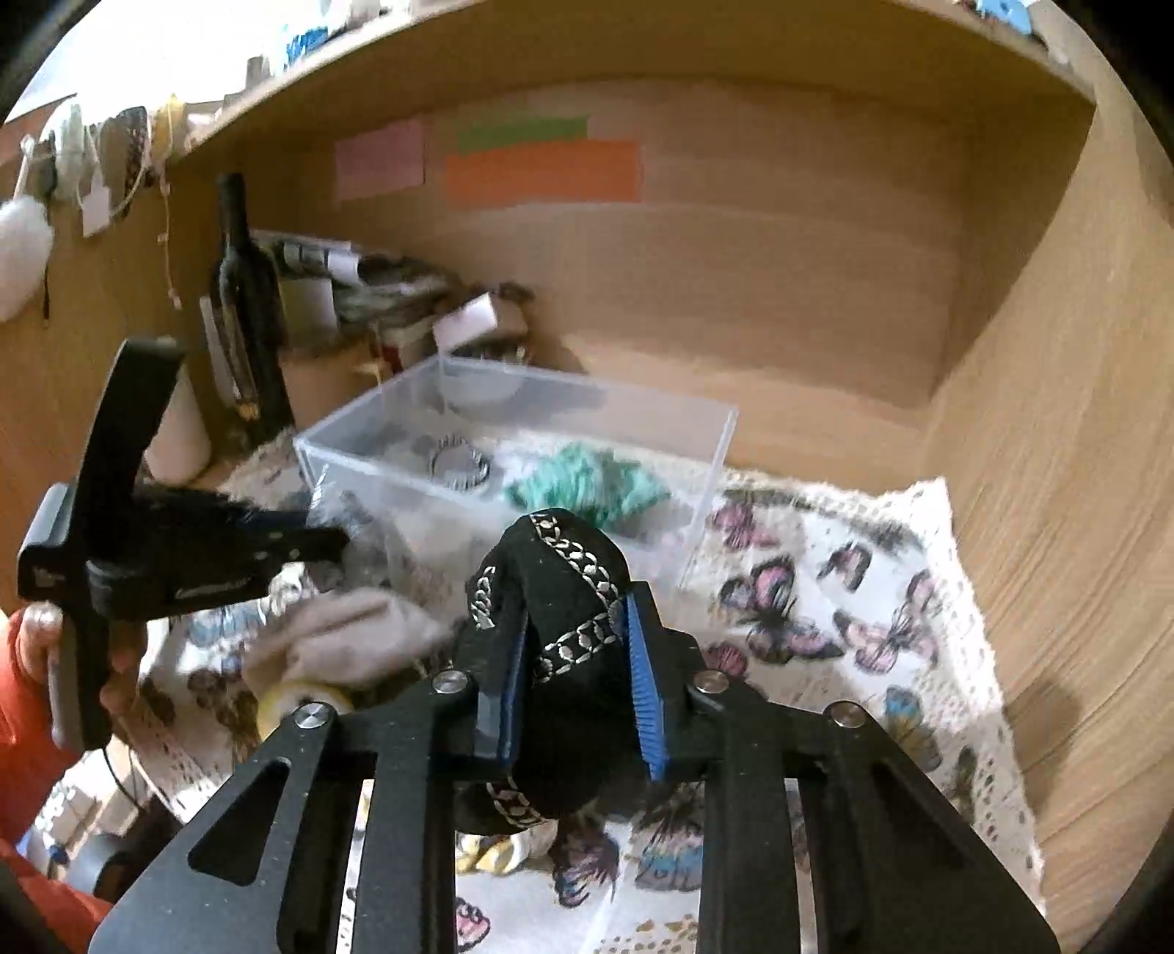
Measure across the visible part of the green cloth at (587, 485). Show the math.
Real size ≈ 8.4 cm
Endpoints: (532, 472), (658, 502)
Size in the image = √((658 - 532)² + (502 - 472)²) = 130 px
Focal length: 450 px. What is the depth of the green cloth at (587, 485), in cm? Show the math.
Depth = focal length × real size / size in the image = 450 × 8.4 / 130 = 29.1 cm
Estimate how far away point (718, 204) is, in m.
0.331
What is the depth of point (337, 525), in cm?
21.5
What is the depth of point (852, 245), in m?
0.303
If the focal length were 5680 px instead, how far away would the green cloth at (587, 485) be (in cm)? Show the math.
Depth = focal length × real size / size in the image = 5680 × 8.4 / 130 = 367.0 cm
